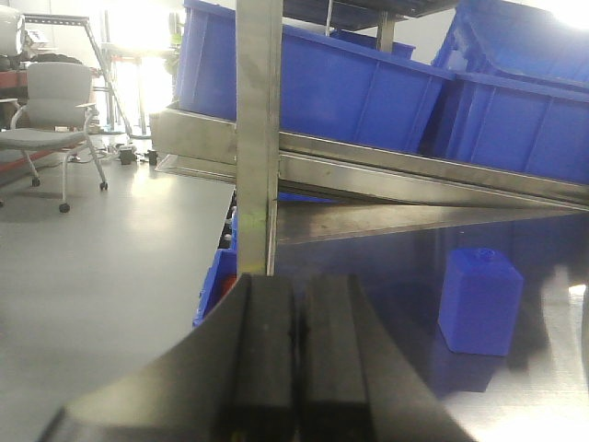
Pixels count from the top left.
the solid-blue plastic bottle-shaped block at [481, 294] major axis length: 8.0 cm
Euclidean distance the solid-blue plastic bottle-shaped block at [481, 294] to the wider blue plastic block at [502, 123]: 50.8 cm
